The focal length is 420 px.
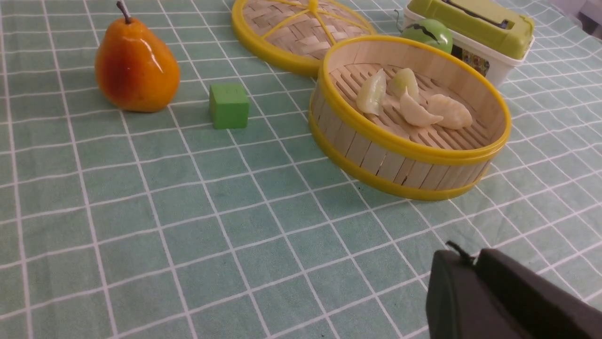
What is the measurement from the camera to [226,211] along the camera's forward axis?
393mm

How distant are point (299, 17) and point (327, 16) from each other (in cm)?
4.7

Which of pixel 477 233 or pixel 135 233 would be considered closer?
pixel 135 233

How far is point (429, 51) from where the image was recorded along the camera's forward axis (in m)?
0.560

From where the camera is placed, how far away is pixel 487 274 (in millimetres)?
101

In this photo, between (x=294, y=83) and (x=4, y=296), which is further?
(x=294, y=83)

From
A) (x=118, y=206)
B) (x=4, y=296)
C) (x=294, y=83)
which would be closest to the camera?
(x=4, y=296)

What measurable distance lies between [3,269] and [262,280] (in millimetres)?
189

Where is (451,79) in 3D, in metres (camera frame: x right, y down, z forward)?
(0.191, -0.124, 0.555)

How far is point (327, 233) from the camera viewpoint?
0.405 meters

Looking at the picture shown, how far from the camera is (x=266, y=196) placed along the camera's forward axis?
420 millimetres

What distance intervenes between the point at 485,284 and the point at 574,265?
0.441 m

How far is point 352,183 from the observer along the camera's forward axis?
0.463 meters

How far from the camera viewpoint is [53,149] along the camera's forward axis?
39.6cm

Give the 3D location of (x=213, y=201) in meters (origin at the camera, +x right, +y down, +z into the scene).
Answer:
(-0.085, 0.025, 0.398)

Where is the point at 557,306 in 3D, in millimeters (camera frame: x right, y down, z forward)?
(53, 27, 89)

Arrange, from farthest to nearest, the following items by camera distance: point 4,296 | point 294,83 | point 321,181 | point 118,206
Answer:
1. point 294,83
2. point 321,181
3. point 118,206
4. point 4,296

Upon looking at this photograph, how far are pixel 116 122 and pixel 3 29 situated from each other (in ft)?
0.722

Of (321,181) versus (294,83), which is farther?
(294,83)

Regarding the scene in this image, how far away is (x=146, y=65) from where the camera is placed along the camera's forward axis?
1.355 feet

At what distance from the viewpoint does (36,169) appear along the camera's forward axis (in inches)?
14.75

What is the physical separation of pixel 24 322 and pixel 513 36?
0.650 metres

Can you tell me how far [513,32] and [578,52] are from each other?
481mm
